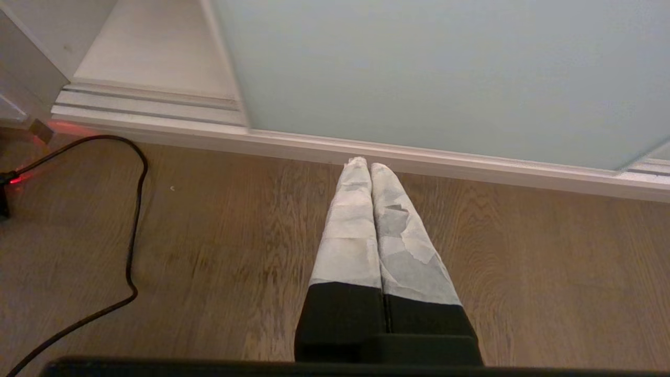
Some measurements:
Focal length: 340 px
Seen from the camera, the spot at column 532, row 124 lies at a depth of 608 millimetres.
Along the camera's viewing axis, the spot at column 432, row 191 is 764 millimetres out.
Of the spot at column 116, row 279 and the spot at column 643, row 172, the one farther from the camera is the spot at column 643, row 172.
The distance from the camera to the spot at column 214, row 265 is 675 millimetres.
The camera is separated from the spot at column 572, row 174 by 739 millimetres.
